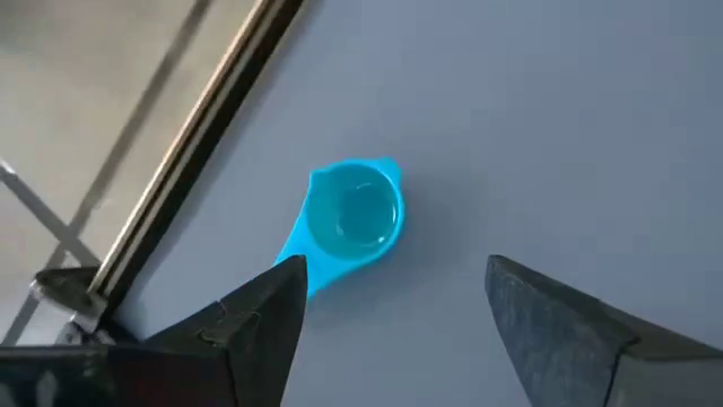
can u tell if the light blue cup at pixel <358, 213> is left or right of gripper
left
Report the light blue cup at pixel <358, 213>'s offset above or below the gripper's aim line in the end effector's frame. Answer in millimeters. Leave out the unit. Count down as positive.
37
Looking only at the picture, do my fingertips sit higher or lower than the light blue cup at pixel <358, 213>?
lower
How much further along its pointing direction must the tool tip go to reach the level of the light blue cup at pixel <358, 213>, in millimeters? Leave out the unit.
145
